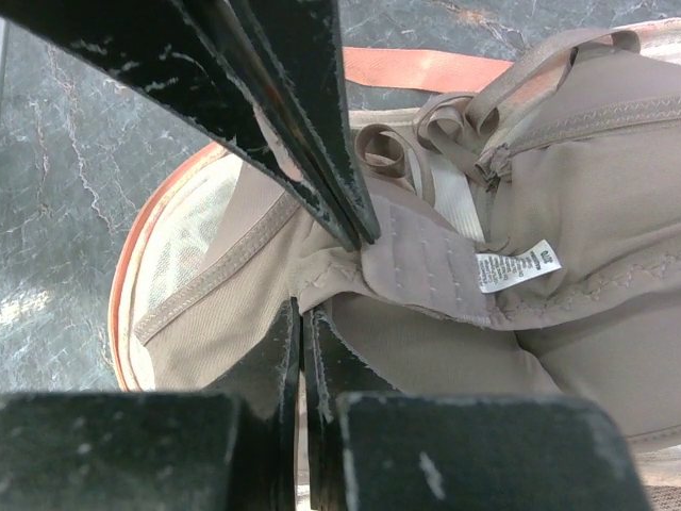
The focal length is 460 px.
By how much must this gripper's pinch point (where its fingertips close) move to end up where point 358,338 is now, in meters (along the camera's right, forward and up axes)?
(0.018, 0.003, -0.010)

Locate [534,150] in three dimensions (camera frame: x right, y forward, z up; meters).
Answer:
(0.070, 0.172, 0.038)

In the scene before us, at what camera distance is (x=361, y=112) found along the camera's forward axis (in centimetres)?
22.9

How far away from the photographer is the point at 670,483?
154 mm

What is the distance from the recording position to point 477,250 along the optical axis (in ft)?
0.556

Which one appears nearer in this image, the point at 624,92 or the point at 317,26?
the point at 317,26

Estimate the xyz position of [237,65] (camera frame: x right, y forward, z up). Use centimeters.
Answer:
(-1.8, 8.1, 3.4)

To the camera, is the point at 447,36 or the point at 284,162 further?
the point at 447,36

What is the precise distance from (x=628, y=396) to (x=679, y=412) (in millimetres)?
13

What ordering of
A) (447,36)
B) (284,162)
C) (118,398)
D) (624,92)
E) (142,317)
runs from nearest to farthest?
(118,398) → (284,162) → (624,92) → (142,317) → (447,36)

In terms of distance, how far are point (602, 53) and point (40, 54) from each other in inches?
15.34

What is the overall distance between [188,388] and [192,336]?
0.020 meters

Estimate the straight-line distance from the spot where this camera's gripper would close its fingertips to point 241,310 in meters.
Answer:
0.027

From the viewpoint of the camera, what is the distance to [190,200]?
0.726 ft

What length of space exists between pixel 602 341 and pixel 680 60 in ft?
0.425

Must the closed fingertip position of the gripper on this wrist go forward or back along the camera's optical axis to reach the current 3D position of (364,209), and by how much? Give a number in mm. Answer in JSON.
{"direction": "back", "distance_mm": 25}

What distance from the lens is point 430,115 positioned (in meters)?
0.212

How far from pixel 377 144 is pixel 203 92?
0.132m

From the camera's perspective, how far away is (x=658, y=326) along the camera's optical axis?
150 mm

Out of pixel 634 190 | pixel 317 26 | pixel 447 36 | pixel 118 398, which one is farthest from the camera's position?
pixel 447 36

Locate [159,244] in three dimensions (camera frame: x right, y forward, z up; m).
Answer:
(-0.086, 0.213, 0.005)

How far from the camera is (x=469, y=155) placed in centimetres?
21.2

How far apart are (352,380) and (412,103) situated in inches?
8.20

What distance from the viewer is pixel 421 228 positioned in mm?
154

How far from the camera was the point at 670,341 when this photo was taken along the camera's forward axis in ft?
0.488

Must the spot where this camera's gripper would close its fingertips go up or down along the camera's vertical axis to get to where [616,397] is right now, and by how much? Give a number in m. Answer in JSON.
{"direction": "down", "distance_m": 0.028}

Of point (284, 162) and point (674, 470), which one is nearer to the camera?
point (284, 162)
